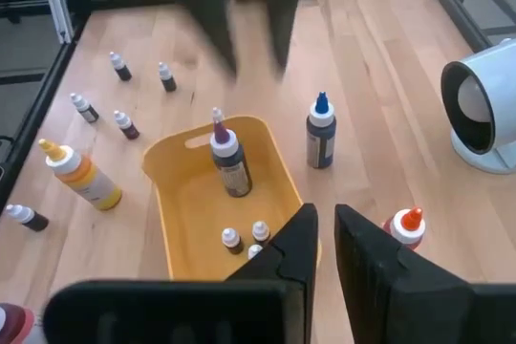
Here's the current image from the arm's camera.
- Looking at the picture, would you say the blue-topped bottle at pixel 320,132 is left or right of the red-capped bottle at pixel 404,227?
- Left.
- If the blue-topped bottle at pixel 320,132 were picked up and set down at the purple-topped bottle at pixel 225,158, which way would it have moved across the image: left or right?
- Left.
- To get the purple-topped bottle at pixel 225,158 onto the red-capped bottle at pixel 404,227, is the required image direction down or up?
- Down.
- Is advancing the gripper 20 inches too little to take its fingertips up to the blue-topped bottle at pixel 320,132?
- No.
